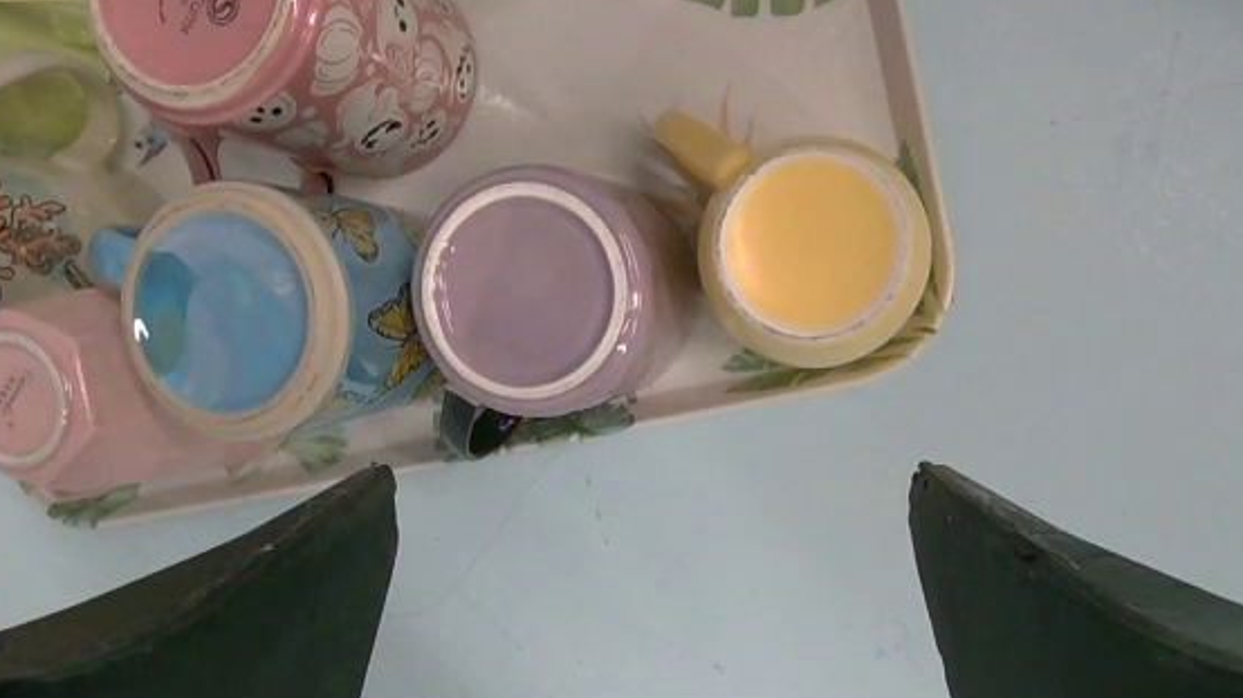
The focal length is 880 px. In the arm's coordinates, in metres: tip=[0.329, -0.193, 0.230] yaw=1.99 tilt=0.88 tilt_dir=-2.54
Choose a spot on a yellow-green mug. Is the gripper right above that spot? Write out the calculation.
Yellow-green mug: pixel (817, 243)
Spot straight below the gripper: (776, 408)
Error right in the picture ≈ 0.023 m
Error up in the picture ≈ 0.053 m
Picture right, in the arm's axes = (cos(yaw), sin(yaw)) = (cos(1.99), sin(1.99)) = (-0.407, 0.913)
Picture up, in the arm's axes = (-sin(yaw), cos(yaw)) = (-0.913, -0.407)
Move = error right × picture right + error up × picture up = 0.023 × (-0.407, 0.913) + 0.053 × (-0.913, -0.407) = (-0.058, -0.001) m
Target = tip + move = (0.329, -0.193) + (-0.058, -0.001) = (0.271, -0.194) m
Distance to move = √((-0.058)² + (-0.001)²) = 0.058 m
Lined up (within 0.02 m)? 0.058 ≥ 0.02, so no
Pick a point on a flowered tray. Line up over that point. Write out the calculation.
Flowered tray: pixel (737, 3)
Spot straight below the gripper: (776, 408)
Error right in the picture ≈ -0.013 m
Error up in the picture ≈ 0.163 m
Picture right, in the arm's axes = (cos(yaw), sin(yaw)) = (cos(1.99), sin(1.99)) = (-0.407, 0.913)
Picture up, in the arm's axes = (-sin(yaw), cos(yaw)) = (-0.913, -0.407)
Move = error right × picture right + error up × picture up = -0.013 × (-0.407, 0.913) + 0.163 × (-0.913, -0.407) = (-0.144, -0.078) m
Target = tip + move = (0.329, -0.193) + (-0.144, -0.078) = (0.185, -0.271) m
Distance to move = √((-0.144)² + (-0.078)²) = 0.164 m
Lined up before the move (within 0.02 m)? 0.164 ≥ 0.02, so no
